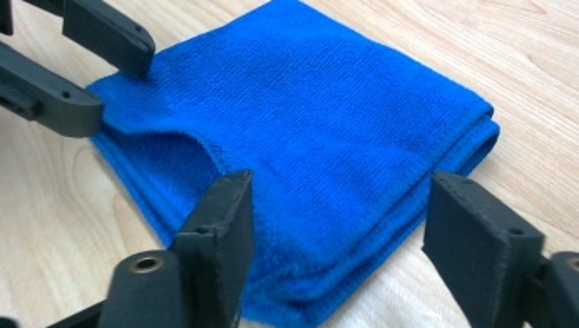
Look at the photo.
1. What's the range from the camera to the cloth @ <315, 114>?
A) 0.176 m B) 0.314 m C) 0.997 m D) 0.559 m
A
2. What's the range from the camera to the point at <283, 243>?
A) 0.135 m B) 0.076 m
A
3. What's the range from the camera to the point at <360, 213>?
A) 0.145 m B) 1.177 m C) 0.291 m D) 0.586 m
A
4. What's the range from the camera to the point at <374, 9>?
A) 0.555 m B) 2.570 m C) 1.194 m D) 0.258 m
D
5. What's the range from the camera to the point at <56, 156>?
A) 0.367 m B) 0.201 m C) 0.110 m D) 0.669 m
B
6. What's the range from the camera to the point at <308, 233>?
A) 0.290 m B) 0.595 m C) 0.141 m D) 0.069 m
C
